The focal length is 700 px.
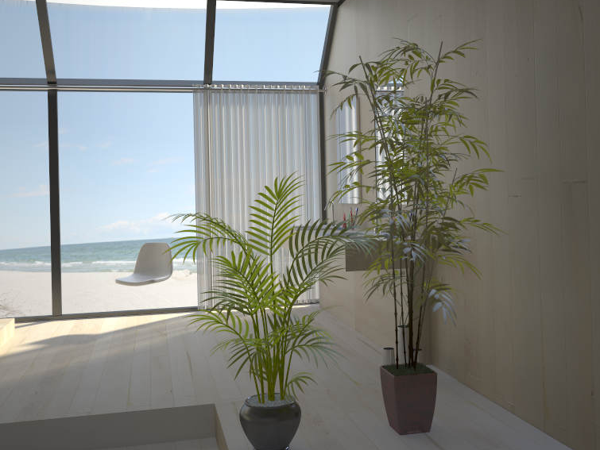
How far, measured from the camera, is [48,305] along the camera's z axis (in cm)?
1605

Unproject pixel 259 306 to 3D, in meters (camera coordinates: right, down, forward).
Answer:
(-0.16, 0.33, 2.84)

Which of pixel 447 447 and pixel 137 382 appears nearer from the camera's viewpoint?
pixel 447 447

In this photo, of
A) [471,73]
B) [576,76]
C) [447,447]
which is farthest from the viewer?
[471,73]

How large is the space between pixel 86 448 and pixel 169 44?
14.1 meters

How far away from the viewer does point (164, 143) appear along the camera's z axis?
16555 mm

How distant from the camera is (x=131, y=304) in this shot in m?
16.6

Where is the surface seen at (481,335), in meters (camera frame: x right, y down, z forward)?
(0.94, 0.57, 3.66)

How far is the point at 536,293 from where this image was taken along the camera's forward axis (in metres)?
3.10

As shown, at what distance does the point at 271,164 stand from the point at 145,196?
34.4 ft

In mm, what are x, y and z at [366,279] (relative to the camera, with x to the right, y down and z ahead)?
(489, 399, 5153)

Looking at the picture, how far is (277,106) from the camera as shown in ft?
21.6

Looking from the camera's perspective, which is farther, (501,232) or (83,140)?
(83,140)

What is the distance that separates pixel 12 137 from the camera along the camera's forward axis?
51.2ft

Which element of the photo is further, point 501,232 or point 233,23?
point 233,23

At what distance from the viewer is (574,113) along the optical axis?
108 inches

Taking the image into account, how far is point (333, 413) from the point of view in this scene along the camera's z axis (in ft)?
11.3

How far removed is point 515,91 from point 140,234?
1417 centimetres

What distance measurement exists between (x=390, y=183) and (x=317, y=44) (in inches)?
559

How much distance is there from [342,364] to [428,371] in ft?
4.31

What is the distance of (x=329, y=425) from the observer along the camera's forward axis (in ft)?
10.8

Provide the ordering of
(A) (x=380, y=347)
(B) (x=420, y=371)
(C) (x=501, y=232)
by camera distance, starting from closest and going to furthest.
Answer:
(B) (x=420, y=371) → (C) (x=501, y=232) → (A) (x=380, y=347)

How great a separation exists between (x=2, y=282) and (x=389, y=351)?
13437 mm
